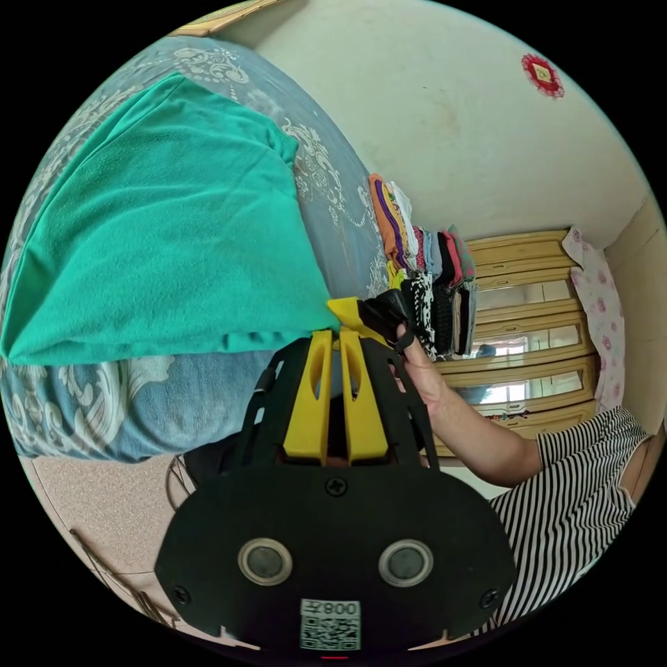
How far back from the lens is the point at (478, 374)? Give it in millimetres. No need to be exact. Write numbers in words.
One thousand five hundred eighty-one millimetres.
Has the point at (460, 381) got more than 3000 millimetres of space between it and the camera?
No.
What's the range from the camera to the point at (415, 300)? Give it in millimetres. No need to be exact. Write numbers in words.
Eight hundred twenty-two millimetres.
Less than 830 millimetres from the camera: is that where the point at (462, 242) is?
No.
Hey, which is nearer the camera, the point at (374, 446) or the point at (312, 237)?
The point at (374, 446).
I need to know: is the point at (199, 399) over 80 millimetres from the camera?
Yes.
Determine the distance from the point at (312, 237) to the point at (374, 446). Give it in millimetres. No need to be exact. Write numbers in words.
Four hundred seventeen millimetres.
